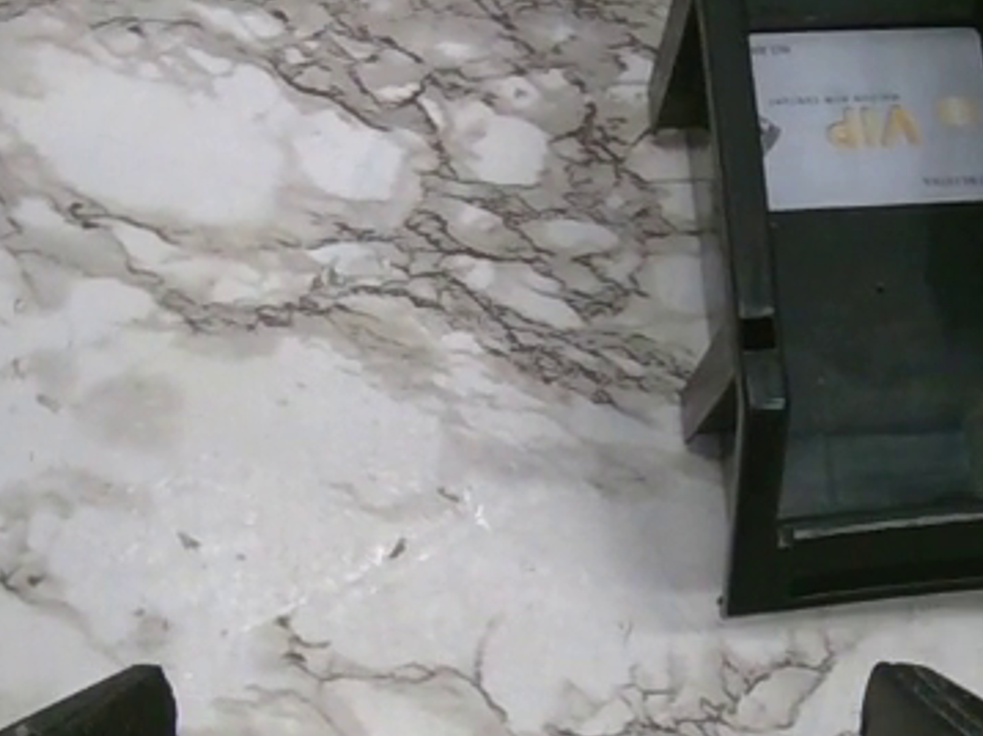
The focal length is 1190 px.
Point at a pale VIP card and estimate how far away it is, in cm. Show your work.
Pixel: (877, 108)
Endpoints: (873, 31), (881, 204)
Size in pixels = √((881 − 873)² + (204 − 31)²) = 173 px
Real size ≈ 5.2 cm
Distance from the camera = focal length × real size ÷ size in pixels = 1190 × 5.2 ÷ 173 = 35.8 cm
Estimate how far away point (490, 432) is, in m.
0.325
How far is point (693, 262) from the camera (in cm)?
33.6
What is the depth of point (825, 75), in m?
0.341
